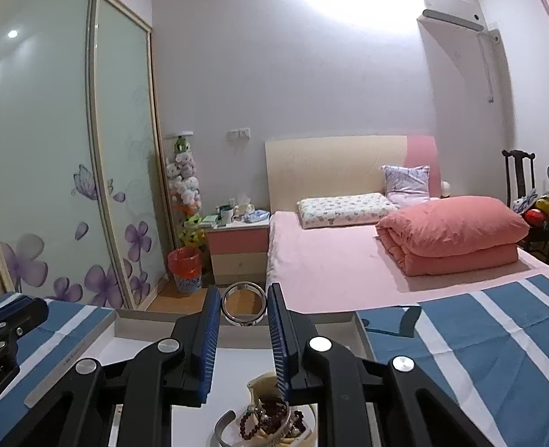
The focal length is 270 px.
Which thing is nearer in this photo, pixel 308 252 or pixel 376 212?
pixel 308 252

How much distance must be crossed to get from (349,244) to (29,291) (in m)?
1.563

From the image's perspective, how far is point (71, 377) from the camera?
0.052 meters

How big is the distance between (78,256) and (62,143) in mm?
582

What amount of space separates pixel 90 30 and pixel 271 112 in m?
1.483

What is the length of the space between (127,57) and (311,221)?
1793mm

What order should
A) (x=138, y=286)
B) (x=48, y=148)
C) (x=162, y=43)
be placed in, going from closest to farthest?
(x=48, y=148)
(x=138, y=286)
(x=162, y=43)

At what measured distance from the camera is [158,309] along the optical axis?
67.52 inches

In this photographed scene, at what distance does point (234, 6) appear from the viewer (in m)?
1.823

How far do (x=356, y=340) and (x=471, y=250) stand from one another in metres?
0.989

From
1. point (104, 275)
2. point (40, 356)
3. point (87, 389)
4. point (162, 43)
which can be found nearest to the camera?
point (87, 389)

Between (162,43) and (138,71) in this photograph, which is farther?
(162,43)

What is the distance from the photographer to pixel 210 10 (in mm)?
1832

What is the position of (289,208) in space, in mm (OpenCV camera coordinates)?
(115, -119, 2142)

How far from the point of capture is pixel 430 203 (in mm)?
1200

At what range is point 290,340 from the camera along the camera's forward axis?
82 mm

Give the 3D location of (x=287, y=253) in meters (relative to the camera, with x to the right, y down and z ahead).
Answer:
(0.069, 0.152, 1.400)

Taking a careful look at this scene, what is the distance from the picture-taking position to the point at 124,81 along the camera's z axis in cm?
154.1

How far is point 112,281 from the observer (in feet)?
4.591

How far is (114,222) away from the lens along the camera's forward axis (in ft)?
4.720

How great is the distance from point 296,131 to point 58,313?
2021mm

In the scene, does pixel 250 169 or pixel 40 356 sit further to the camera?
pixel 250 169

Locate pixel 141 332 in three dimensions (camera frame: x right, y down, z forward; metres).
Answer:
(-0.176, 0.149, 0.318)
